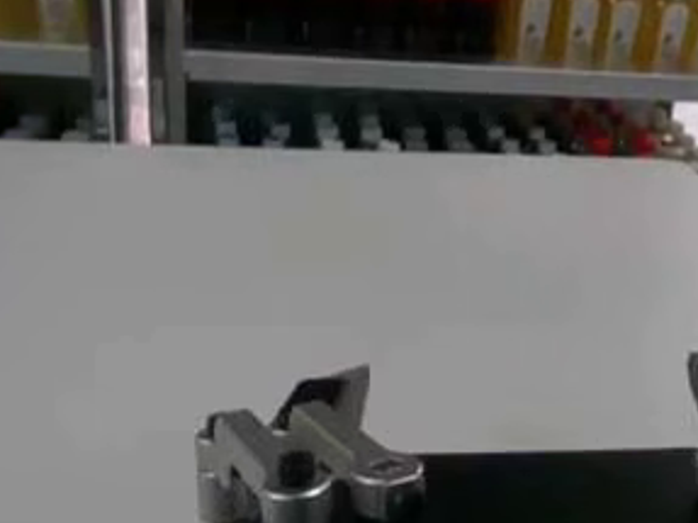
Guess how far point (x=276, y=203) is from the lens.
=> around 21.3 in
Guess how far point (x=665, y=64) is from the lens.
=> around 46.1 in
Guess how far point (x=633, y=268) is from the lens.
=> around 19.2 in
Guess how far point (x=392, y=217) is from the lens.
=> around 21.0 in
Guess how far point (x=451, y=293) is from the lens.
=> around 17.8 in
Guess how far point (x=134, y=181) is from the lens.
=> around 22.0 in
